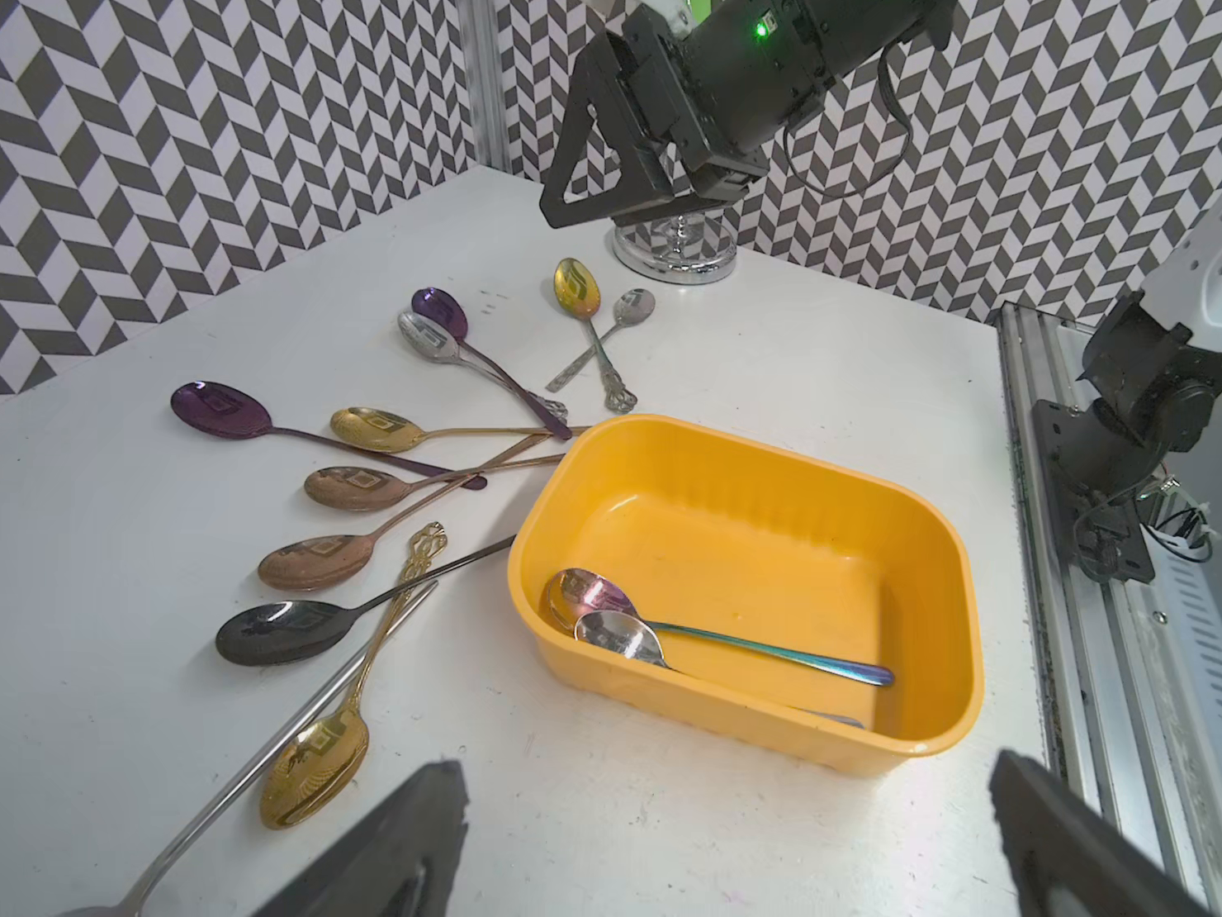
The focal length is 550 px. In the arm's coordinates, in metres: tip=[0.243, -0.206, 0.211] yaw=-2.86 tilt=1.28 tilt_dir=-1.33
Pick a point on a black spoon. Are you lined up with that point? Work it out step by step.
Black spoon: at (275, 633)
Going straight down, the gripper lands: below the image
Error right in the image ≈ -0.194 m
Error up in the image ≈ 0.111 m
Image right, in the arm's axes = (cos(yaw), sin(yaw)) = (cos(-2.86), sin(-2.86)) = (-0.961, -0.278)
Image up, in the arm's axes = (-sin(yaw), cos(yaw)) = (0.278, -0.961)
Move = error right * image right + error up * image up = -0.194 * (-0.961, -0.278) + 0.111 * (0.278, -0.961) = (0.217, -0.053) m
Goal = tip + move = (0.243, -0.206) + (0.217, -0.053) = (0.460, -0.259) m
Length of the move = sqrt(0.217^2 + (-0.053)^2) = 0.223 m
Lined up (within 0.02 m)? 0.223 >= 0.02, so no
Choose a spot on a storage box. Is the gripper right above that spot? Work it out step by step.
Storage box: at (748, 539)
Going straight down, the gripper lands: below the image
Error right in the image ≈ 0.063 m
Error up in the image ≈ 0.204 m
Image right, in the arm's axes = (cos(yaw), sin(yaw)) = (cos(-2.86), sin(-2.86)) = (-0.961, -0.278)
Image up, in the arm's axes = (-sin(yaw), cos(yaw)) = (0.278, -0.961)
Move = error right * image right + error up * image up = 0.063 * (-0.961, -0.278) + 0.204 * (0.278, -0.961) = (-0.004, -0.214) m
Goal = tip + move = (0.243, -0.206) + (-0.004, -0.214) = (0.239, -0.420) m
Length of the move = sqrt((-0.004)^2 + (-0.214)^2) = 0.214 m
Lined up (within 0.02 m)? 0.214 >= 0.02, so no
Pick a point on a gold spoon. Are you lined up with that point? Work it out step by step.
Gold spoon: at (319, 760)
Going straight down, the gripper lands: below the image
Error right in the image ≈ -0.149 m
Error up in the image ≈ 0.057 m
Image right, in the arm's axes = (cos(yaw), sin(yaw)) = (cos(-2.86), sin(-2.86)) = (-0.961, -0.278)
Image up, in the arm's axes = (-sin(yaw), cos(yaw)) = (0.278, -0.961)
Move = error right * image right + error up * image up = -0.149 * (-0.961, -0.278) + 0.057 * (0.278, -0.961) = (0.159, -0.013) m
Goal = tip + move = (0.243, -0.206) + (0.159, -0.013) = (0.402, -0.219) m
Length of the move = sqrt(0.159^2 + (-0.013)^2) = 0.160 m
Lined up (within 0.02 m)? 0.160 >= 0.02, so no
